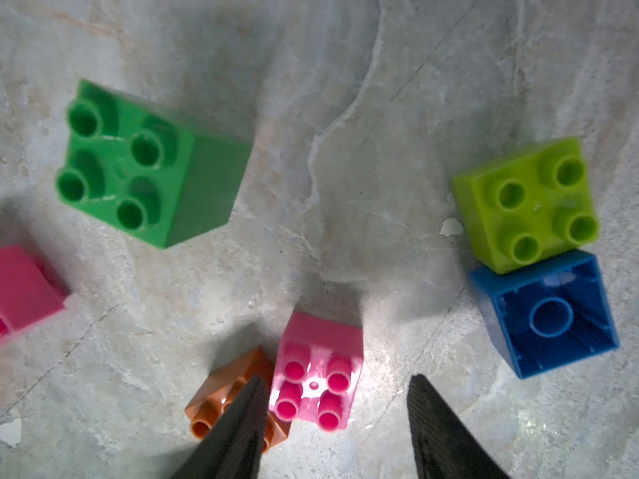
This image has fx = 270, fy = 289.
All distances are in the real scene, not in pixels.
Let me check the distance from the spot at (400, 444) to the spot at (358, 309). The segment joining the spot at (400, 444) and the spot at (358, 309) has a length of 6.9 centimeters.
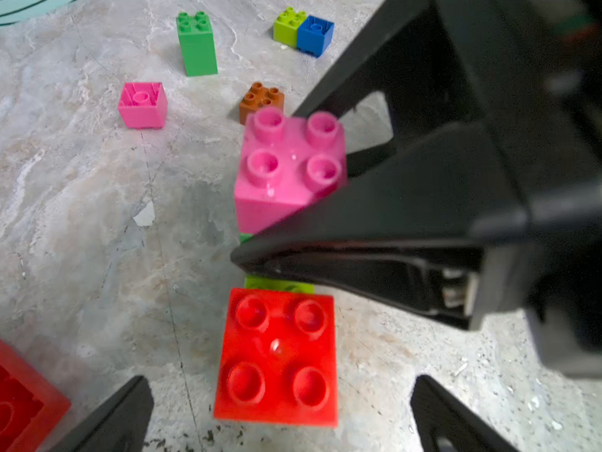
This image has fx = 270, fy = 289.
Let me check the distance from the spot at (269, 82) to the spot at (323, 336). The segment joining the spot at (269, 82) and the spot at (323, 336) has a length of 27.6 centimeters.
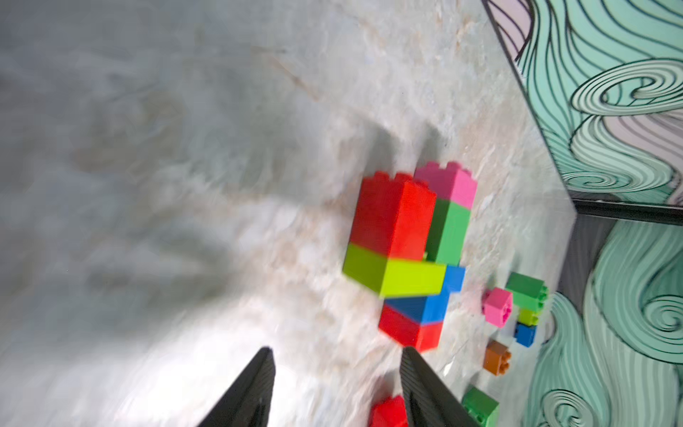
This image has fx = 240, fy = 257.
Let me check the distance from the spot at (508, 325) to the spot at (111, 58). The segment joining the spot at (508, 325) and the spot at (111, 58) has a length of 53.6 centimeters.
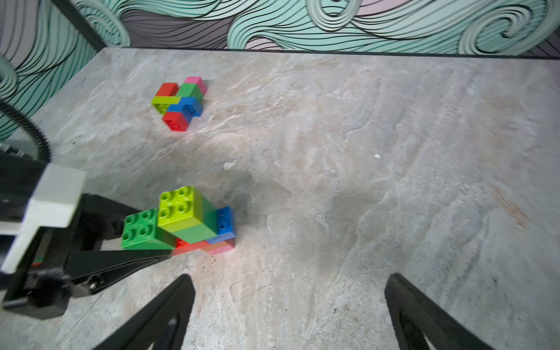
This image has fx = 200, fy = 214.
Let me check the distance from the spot at (119, 302) to the spot at (443, 238). The segment joining the spot at (119, 302) and the spot at (443, 238) has a length of 43.1 centimeters.
